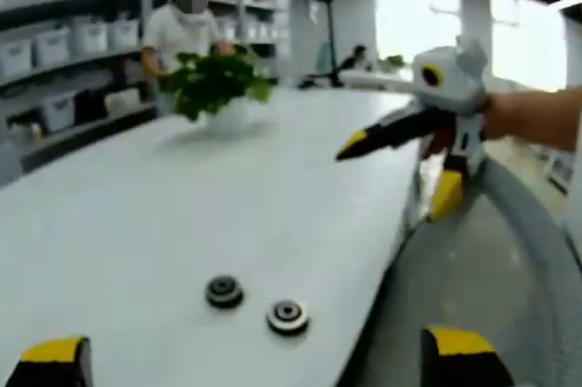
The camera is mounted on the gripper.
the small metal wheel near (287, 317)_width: 0.043m.
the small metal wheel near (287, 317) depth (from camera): 0.281m.
